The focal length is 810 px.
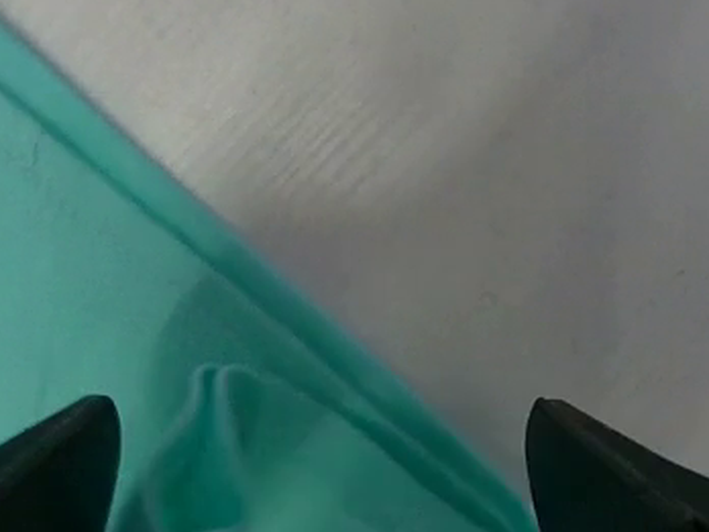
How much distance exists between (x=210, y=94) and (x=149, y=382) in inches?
2.38

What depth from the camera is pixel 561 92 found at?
153 millimetres

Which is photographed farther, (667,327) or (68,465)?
(667,327)

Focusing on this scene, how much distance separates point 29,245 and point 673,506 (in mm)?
131

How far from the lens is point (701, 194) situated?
0.505 ft

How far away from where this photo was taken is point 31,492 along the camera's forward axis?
104mm

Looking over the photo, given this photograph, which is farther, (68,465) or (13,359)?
(13,359)

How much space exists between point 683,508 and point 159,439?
0.357ft

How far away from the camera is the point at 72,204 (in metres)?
0.162

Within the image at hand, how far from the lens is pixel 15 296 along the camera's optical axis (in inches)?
6.54

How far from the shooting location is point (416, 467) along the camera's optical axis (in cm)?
16.7

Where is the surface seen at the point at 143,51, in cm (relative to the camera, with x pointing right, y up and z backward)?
(-4.1, 4.2, -15.6)

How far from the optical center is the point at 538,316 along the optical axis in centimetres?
16.0

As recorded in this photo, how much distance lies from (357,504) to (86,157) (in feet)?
0.299

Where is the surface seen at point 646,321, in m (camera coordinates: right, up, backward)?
(0.057, -0.011, -0.159)

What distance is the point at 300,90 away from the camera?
15.6 cm

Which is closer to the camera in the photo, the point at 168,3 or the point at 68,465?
the point at 68,465

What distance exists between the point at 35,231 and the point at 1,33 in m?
0.040

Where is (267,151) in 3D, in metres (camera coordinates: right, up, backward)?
(-0.017, 0.022, -0.158)

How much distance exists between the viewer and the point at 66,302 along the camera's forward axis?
16.5 centimetres

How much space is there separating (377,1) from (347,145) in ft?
0.089
